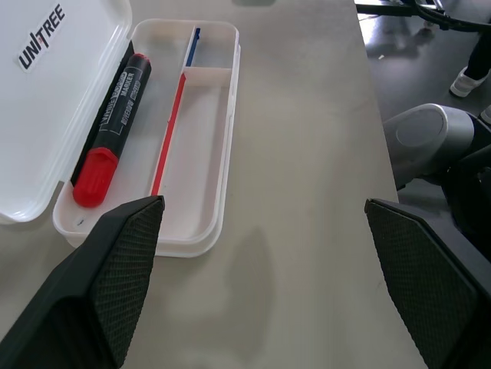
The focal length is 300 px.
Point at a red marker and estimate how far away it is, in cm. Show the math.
Location: (111, 131)
Opposite edges: (99, 125), (126, 136)
Span in the image = √((126 − 99)² + (136 − 125)²) = 29 px
Actual span ≈ 1.7 cm
Distance = focal length × actual span ÷ span in the image = 300 × 1.7 ÷ 29 = 17.6 cm
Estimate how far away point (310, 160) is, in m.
0.197
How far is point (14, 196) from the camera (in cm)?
13.8
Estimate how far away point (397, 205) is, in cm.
9.0
